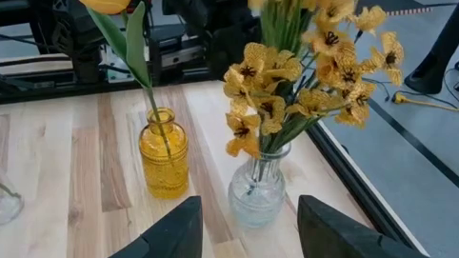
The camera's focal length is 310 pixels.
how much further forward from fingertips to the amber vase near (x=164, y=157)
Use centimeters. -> 27.0 centimeters.
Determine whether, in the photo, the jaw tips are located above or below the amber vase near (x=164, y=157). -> Below.
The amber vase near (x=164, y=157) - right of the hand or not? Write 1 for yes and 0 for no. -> 0
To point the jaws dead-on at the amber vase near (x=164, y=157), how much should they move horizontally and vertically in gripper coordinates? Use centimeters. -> Left by 8.4 centimeters, down by 8.1 centimeters.
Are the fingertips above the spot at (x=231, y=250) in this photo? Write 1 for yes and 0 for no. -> 1.
